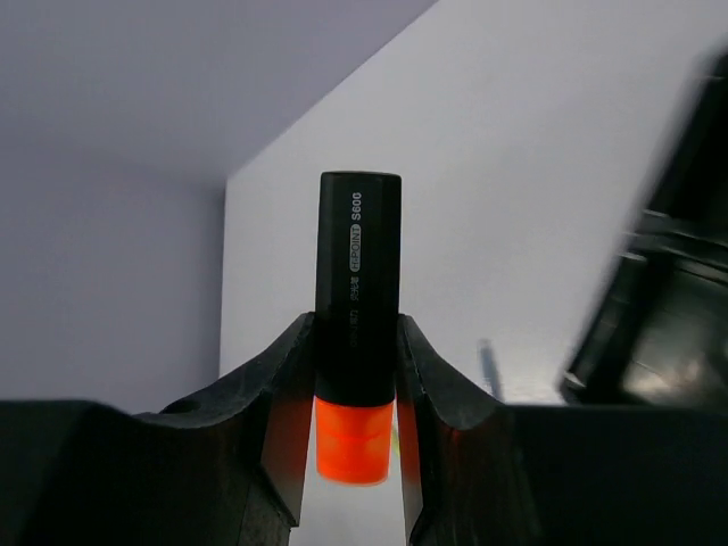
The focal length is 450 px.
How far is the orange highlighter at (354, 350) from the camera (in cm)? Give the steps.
Physical span: about 10.0 cm
Endpoints: (350, 483), (361, 172)
Span in pixels = sqrt((361 - 350)^2 + (483 - 172)^2) = 311 px
Distance = focal length * physical span / span in pixels = 450 * 10.0 / 311 = 14.5 cm
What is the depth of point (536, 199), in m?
0.376
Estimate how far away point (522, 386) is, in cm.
35.9
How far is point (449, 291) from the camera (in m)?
0.427
